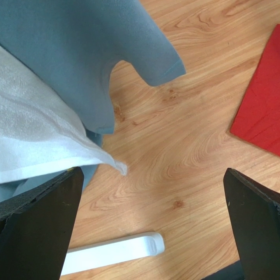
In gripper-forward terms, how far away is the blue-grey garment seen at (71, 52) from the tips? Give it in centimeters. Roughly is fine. ~9 centimeters
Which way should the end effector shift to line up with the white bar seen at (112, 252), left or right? left
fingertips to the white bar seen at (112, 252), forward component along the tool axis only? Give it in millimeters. ~29 millimeters
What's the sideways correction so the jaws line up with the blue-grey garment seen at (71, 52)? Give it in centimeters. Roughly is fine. left 6 centimeters
